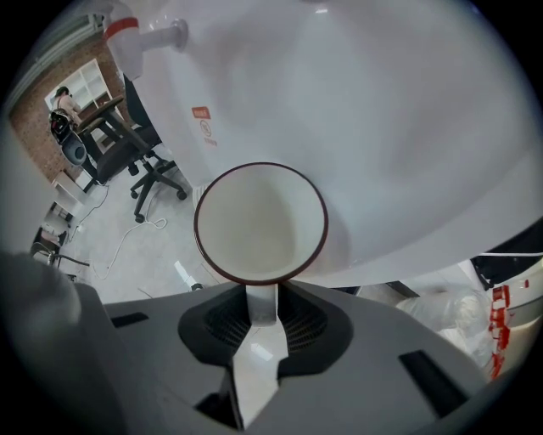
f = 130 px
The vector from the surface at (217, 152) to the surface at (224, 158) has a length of 12 millimetres.
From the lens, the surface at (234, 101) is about 67 millimetres away.
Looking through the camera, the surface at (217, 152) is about 119 millimetres away.
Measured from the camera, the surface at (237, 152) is 99 millimetres away.
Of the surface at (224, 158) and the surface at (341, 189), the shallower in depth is the surface at (341, 189).
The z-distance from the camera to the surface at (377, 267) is 66 millimetres.
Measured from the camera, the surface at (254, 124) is 71 millimetres away.
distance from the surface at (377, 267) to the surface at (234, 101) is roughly 143 millimetres
